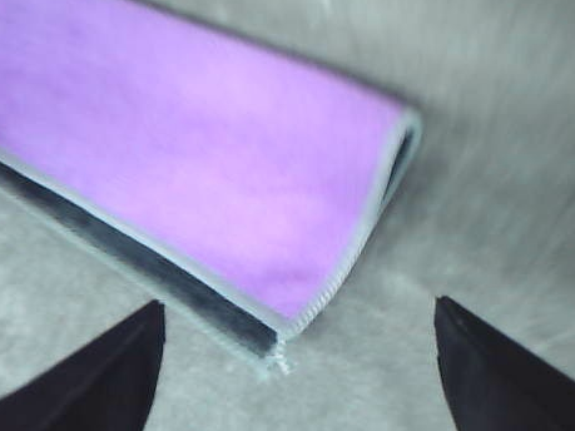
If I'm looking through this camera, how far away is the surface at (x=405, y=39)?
22.6 centimeters

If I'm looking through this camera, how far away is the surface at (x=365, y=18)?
23.4 centimeters

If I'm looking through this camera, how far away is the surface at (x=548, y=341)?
19.5 centimeters

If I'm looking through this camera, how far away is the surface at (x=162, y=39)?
25.9 centimeters

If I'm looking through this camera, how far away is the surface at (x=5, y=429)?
7.8 centimeters

